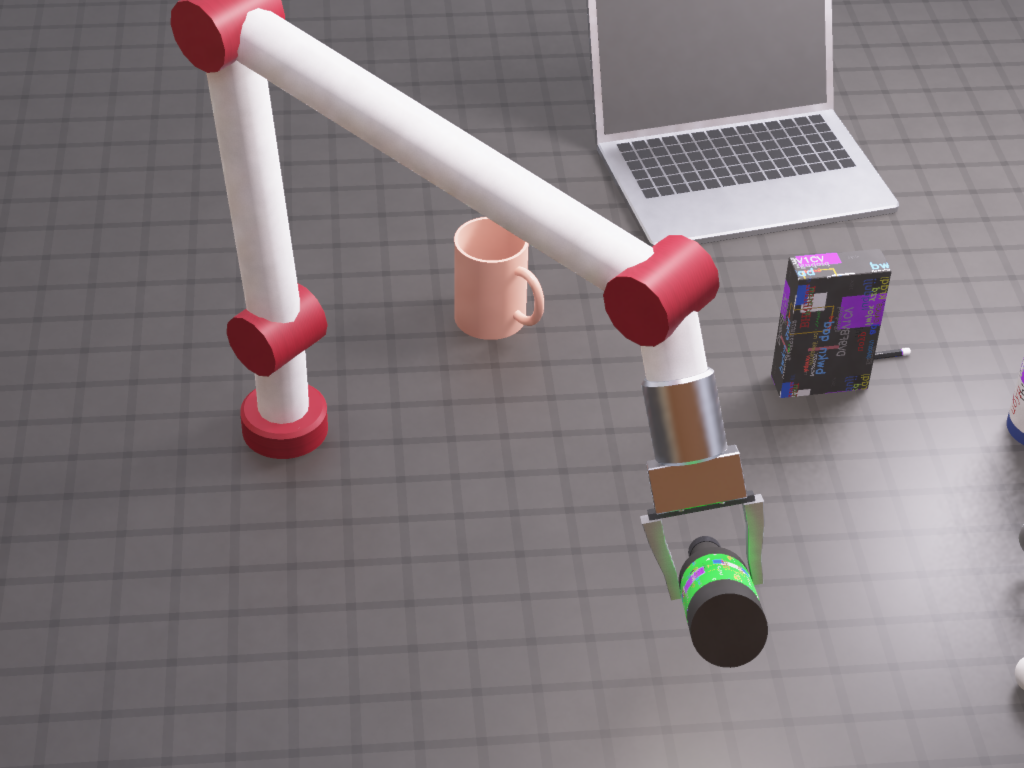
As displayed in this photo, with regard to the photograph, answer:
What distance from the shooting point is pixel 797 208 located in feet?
7.14

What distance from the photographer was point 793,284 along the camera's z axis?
186.6 cm

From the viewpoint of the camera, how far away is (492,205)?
5.046ft

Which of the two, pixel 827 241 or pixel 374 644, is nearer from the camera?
pixel 374 644

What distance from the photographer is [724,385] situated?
1966mm

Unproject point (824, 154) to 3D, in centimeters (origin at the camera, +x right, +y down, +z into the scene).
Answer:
(37.3, -27.4, 225.4)

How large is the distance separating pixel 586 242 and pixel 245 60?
33.0cm

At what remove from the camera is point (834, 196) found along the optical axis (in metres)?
2.19

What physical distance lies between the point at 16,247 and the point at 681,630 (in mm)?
892

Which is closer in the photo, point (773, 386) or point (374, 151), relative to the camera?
point (773, 386)

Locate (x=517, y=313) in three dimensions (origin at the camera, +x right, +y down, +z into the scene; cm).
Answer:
(0.6, -7.5, 199.8)

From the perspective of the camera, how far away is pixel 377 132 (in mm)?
1555

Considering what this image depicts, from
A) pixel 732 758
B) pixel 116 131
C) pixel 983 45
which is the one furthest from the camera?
pixel 983 45

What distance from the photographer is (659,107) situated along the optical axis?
2.27 m

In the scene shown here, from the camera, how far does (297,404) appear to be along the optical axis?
1.85 m

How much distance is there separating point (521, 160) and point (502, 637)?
737 millimetres

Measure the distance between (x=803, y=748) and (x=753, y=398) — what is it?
0.44 metres
